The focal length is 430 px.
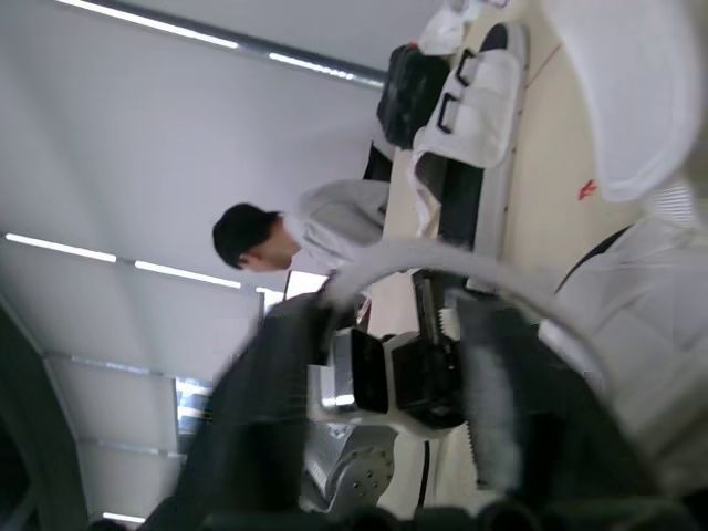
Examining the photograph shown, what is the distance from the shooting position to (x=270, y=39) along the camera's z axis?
1027 mm

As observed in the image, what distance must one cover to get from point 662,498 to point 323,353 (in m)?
0.054

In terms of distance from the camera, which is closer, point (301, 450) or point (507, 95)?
point (301, 450)

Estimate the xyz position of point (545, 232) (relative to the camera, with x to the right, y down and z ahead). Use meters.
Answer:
(0.122, -0.024, 0.279)

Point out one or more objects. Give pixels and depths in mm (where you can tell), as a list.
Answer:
- person [322, 227]: 1042 mm
- white band [441, 251]

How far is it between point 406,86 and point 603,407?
613 millimetres

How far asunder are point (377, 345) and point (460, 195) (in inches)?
8.91

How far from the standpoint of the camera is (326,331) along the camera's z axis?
0.088m

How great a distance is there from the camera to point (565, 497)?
0.205 ft

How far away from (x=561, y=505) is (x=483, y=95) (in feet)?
1.166

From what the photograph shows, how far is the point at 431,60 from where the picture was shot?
59.6 centimetres

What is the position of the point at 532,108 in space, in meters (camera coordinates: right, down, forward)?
(0.138, -0.126, 0.336)

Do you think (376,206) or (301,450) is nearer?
(301,450)

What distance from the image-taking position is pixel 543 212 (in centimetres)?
28.6

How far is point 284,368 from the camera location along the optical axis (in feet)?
0.238

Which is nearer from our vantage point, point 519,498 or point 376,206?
point 519,498

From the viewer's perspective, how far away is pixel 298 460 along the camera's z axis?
68 mm

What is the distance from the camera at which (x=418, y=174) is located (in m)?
0.401
